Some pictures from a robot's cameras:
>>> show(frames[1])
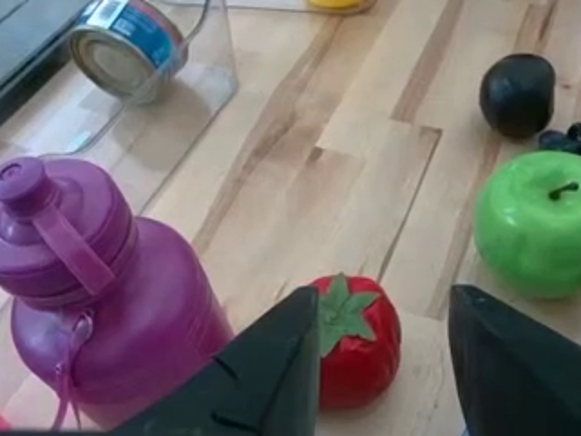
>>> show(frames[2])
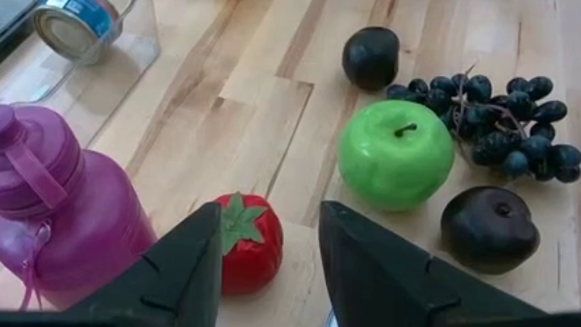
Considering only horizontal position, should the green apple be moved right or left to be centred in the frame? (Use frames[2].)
Left.
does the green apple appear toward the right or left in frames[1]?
Right.
